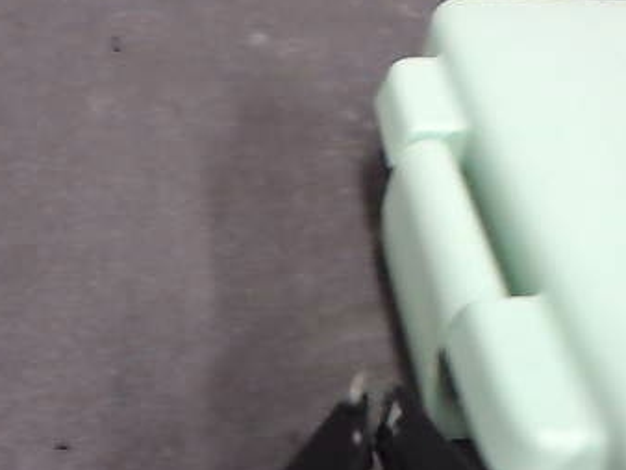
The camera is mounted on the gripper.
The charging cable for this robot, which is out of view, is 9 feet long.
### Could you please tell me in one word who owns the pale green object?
Unknown

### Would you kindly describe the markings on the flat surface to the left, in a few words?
Faint mottling with small dark specks

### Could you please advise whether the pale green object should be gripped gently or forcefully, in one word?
Gently

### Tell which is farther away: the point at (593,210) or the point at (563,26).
The point at (563,26)

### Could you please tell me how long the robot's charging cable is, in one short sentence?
The charging cable is 9 feet long.

